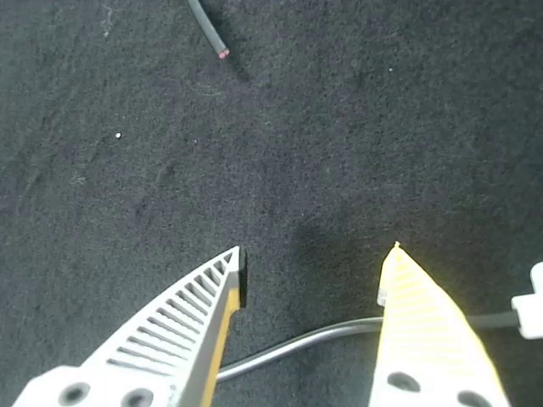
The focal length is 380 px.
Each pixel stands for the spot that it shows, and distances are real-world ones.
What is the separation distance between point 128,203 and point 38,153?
0.173 ft

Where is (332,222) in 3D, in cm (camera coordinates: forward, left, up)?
(13.9, -2.5, -0.9)

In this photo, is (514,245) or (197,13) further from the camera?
(197,13)

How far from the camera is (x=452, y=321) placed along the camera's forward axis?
0.089m

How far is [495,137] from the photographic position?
0.125m

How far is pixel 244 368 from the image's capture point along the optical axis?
147 millimetres

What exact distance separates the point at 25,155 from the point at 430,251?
6.96 inches

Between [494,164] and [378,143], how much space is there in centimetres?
3.6

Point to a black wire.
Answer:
(280, 348)

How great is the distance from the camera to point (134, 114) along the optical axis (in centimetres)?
16.3

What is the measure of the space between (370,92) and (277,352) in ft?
0.328

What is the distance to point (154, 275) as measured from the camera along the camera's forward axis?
15.9cm

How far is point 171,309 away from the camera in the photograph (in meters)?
0.096

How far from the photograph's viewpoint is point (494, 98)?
0.126 m

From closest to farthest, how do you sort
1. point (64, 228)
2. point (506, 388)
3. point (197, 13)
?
point (506, 388)
point (197, 13)
point (64, 228)

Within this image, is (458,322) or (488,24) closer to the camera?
(458,322)

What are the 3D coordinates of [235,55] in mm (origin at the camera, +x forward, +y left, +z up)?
(151, 10, 56)

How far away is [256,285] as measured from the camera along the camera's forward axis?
14.7 cm
